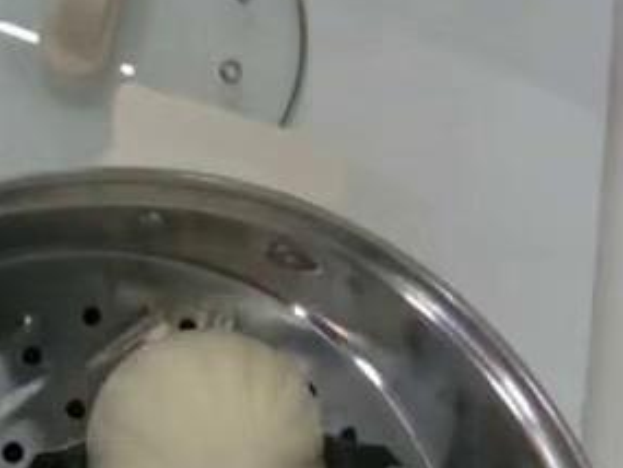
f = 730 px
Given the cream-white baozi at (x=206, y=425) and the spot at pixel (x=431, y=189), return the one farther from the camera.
the spot at pixel (x=431, y=189)
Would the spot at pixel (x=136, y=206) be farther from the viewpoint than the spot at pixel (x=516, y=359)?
No
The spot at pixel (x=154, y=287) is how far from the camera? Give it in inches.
About 10.0 inches from the camera.
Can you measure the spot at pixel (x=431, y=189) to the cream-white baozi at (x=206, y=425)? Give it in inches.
About 12.4 inches, straight-line.
